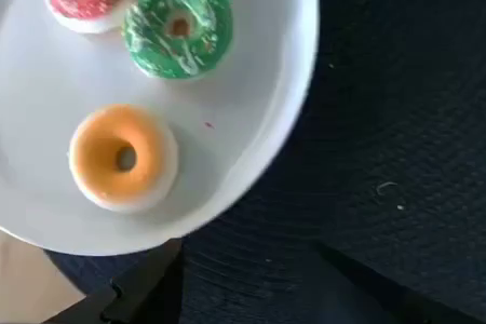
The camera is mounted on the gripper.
Is it a move to the right to line the TCP up with the yellow donut seen at (x=121, y=127)? nope
Distance between end-effector fingertips and the green donut seen at (x=176, y=30) (cm)? Tell me briefly. Close to 10.4 cm.
How far ahead along the tool axis is the yellow donut seen at (x=121, y=127) from the TCP (cm)? Tell me briefly. 5.9 cm more.
The white plate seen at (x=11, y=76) is to the right of the end effector, true? nope
Along the approach axis, how far is the white plate ahead of the jaws (cm)? Tell me briefly. Approximately 9.5 cm.
